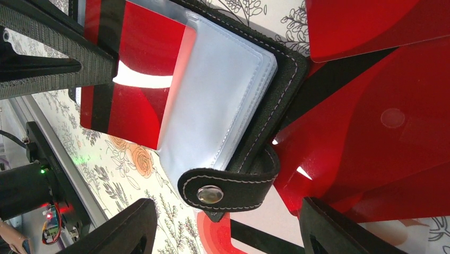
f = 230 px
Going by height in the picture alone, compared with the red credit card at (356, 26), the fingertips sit lower.
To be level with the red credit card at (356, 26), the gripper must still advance 1.4 centimetres.
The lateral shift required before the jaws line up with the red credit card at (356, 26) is 4.2 centimetres right.
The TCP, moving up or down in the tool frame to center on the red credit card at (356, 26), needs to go 7.0 centimetres up.
